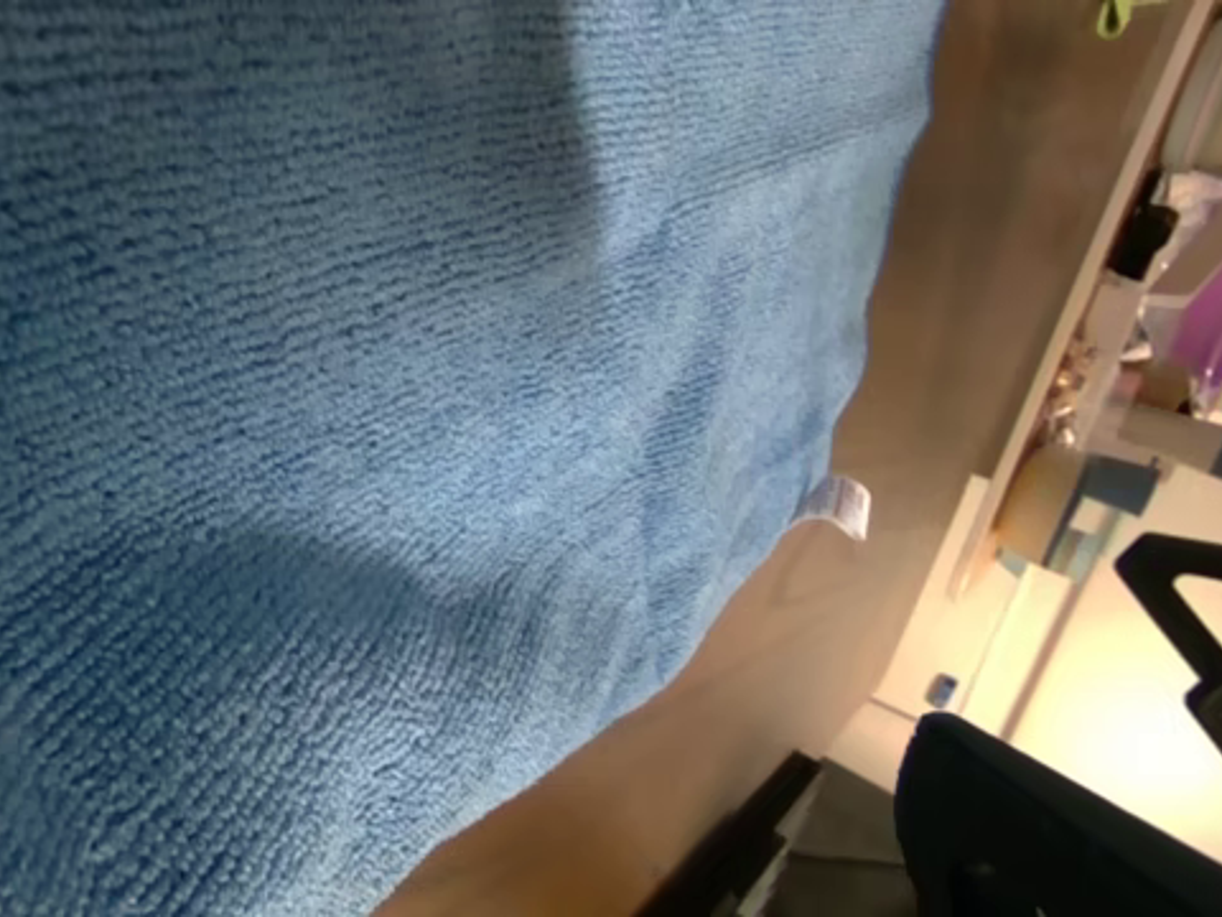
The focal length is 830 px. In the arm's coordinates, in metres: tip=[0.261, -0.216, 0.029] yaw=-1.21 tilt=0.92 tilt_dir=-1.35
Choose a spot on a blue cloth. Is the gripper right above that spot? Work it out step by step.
Blue cloth: pixel (278, 332)
Spot straight below the gripper: (317, 628)
Error right in the picture ~ 0.004 m
Error up in the picture ~ 0.040 m
Picture right, in the arm's axes = (cos(yaw), sin(yaw)) = (cos(-1.21), sin(-1.21)) = (0.353, -0.936)
Picture up, in the arm's axes = (-sin(yaw), cos(yaw)) = (0.936, 0.353)
Move = error right * picture right + error up * picture up = 0.004 * (0.353, -0.936) + 0.040 * (0.936, 0.353) = (0.039, 0.010) m
Goal = tip + move = (0.261, -0.216) + (0.039, 0.010) = (0.300, -0.206) m
Distance to move = sqrt(0.039**2 + 0.010**2) = 0.040 m
Lined up (within 0.02 m)? 0.040 >= 0.02, so no
